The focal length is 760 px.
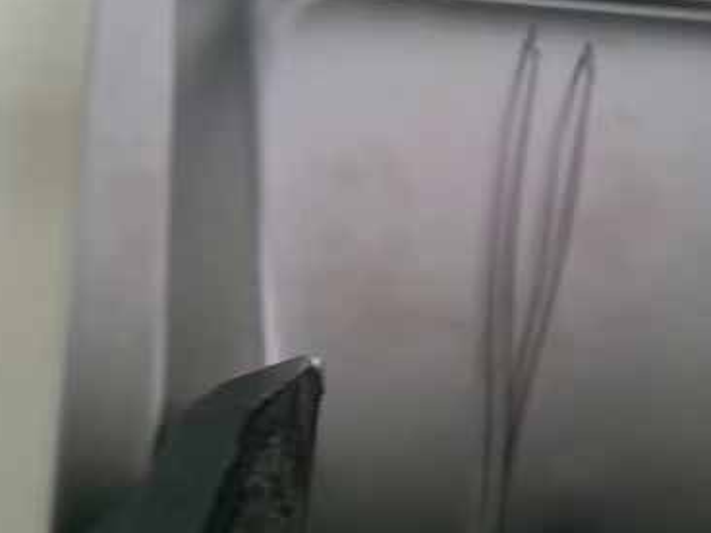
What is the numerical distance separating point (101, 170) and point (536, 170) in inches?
2.84

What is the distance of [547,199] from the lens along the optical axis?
0.433 feet

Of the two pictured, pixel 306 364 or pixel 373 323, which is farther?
pixel 373 323

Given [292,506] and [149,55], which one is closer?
[292,506]

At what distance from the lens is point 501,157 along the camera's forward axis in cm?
13.7

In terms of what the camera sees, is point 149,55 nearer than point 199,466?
No

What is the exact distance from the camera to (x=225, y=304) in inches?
4.25

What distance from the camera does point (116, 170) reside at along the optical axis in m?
0.115

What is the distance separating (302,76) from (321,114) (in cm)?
1.0

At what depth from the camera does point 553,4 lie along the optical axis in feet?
0.543

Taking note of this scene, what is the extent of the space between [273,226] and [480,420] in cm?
4.4

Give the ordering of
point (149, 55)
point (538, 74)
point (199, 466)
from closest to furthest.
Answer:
1. point (199, 466)
2. point (149, 55)
3. point (538, 74)

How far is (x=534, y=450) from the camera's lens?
0.396 ft

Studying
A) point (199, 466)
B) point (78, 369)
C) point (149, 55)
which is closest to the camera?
point (199, 466)

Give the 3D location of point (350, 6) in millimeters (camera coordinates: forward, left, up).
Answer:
(153, 1, 51)

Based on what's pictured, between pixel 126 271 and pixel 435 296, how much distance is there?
0.045 meters

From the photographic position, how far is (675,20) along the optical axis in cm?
17.0

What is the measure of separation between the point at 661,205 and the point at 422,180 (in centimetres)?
5.0

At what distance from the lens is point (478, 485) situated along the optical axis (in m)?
0.115

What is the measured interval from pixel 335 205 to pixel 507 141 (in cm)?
3.7

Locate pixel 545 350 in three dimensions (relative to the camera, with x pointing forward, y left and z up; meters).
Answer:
(0.119, -0.031, -0.014)

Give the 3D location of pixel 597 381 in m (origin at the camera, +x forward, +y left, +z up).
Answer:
(0.124, -0.041, -0.020)

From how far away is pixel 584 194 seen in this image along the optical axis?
148 millimetres
